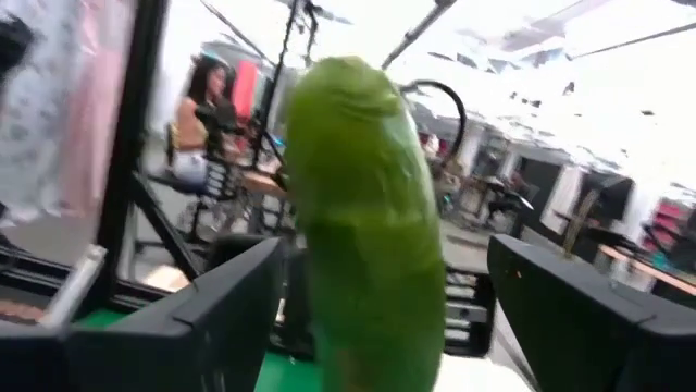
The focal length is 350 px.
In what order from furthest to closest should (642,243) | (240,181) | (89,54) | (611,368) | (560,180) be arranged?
(560,180) > (642,243) > (89,54) > (240,181) > (611,368)

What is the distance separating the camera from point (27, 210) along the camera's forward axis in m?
2.730

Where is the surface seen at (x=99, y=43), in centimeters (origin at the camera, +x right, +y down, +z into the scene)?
(-202.7, -124.9, 287.1)

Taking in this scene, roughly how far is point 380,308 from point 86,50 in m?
3.664

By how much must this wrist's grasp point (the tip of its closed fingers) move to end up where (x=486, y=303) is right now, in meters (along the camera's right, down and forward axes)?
(0.085, 0.055, 0.126)

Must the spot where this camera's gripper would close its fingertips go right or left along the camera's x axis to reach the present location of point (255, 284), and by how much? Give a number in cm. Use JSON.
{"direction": "left", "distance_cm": 3.3}

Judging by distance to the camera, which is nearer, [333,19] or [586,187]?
[586,187]

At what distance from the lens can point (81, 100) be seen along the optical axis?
2.871 m

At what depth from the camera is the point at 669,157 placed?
3.465 metres

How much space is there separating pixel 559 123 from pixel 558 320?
5.295m

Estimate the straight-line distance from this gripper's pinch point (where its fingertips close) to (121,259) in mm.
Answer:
619

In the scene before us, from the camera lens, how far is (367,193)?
0.288 feet

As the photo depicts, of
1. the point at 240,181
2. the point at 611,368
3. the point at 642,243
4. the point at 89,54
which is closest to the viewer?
the point at 611,368

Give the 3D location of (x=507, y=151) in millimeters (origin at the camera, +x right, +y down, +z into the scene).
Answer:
(2336, -611, 5033)

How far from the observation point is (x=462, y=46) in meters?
5.268

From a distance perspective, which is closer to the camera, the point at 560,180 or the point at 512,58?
the point at 560,180

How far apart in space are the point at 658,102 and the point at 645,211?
115.1 cm

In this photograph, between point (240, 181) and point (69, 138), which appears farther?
point (69, 138)

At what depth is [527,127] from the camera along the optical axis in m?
4.859

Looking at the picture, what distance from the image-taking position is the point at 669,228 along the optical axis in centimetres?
327.9

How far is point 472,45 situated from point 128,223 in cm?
566.4

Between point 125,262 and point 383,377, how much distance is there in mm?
646

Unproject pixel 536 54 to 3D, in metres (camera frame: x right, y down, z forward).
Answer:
(2.605, -1.891, 4.731)

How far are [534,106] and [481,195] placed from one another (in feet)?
4.648

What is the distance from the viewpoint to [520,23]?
176.04 inches

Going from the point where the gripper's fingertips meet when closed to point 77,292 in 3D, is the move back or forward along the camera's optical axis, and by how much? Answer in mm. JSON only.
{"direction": "forward", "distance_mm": 424}

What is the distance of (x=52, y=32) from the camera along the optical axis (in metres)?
2.540
